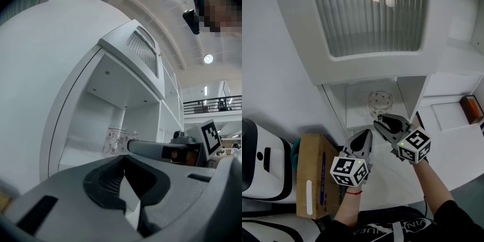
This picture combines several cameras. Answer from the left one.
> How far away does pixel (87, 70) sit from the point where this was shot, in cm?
about 10.8 cm
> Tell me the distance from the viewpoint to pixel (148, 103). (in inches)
about 11.7 in
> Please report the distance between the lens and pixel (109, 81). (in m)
about 0.223 m
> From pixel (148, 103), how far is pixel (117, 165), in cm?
about 28.3 cm
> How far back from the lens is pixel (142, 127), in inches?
about 12.0 in
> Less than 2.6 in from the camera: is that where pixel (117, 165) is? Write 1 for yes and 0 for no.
0
